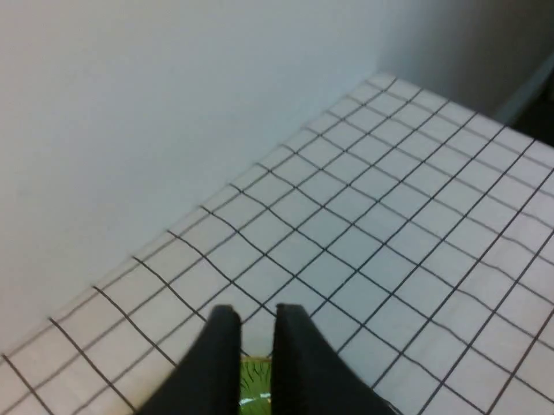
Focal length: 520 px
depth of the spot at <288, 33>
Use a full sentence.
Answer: The z-distance from the camera to the spot at <288, 33> is 54 cm.
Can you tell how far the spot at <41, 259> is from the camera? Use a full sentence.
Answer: In this image, the depth of the spot at <41, 259> is roughly 42 cm.
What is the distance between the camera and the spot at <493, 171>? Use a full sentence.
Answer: Measured from the camera, the spot at <493, 171> is 67 cm away.
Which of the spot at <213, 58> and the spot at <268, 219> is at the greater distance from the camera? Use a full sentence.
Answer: Of the spot at <213, 58> and the spot at <268, 219>, the more remote from the camera is the spot at <268, 219>.
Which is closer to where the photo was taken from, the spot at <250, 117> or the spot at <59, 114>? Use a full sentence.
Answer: Measured from the camera, the closer of the spot at <250, 117> and the spot at <59, 114> is the spot at <59, 114>.
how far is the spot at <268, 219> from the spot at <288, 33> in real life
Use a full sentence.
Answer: In the real scene, the spot at <288, 33> and the spot at <268, 219> are separated by 20 cm, point to point.
